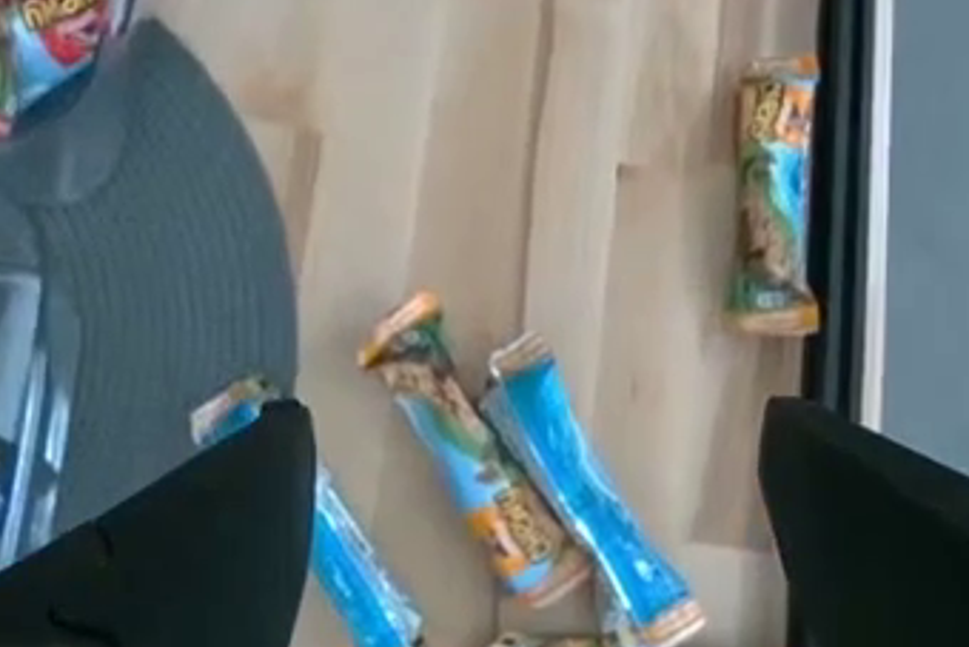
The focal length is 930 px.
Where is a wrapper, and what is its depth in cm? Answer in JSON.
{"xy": [540, 562], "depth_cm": 37.1}
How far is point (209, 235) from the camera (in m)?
0.38
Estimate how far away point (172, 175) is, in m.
0.38
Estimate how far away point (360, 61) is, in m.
0.41
